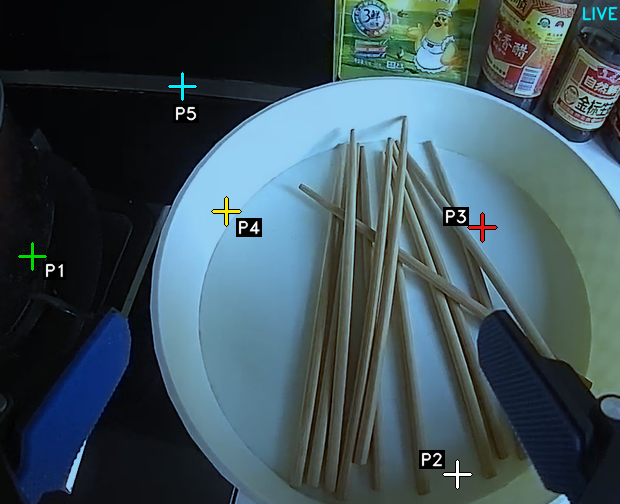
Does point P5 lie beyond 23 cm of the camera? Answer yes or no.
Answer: Yes.
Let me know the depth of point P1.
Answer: The photo places point P1 at a depth of 22.6 cm.
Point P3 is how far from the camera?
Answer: In camera coordinates, point P3 has a depth of 29.7 cm.
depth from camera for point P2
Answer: From the look of it, point P2 is 22.0 cm from the camera.
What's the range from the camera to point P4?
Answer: From the lens, point P4 is about 29.1 cm away.
